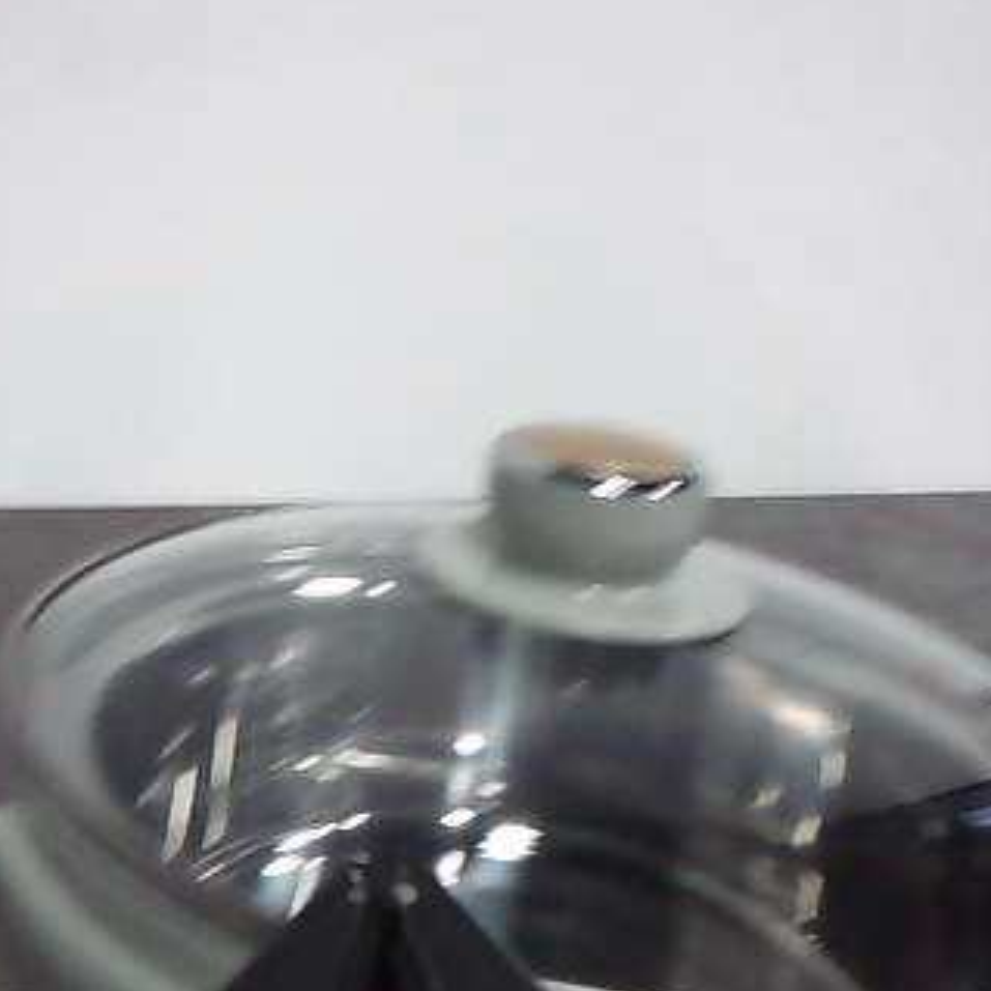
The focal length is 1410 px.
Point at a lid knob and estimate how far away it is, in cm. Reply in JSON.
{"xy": [594, 501], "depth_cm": 27.5}
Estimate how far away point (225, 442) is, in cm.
83.2
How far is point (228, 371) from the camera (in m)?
0.81
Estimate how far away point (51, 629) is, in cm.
31.0
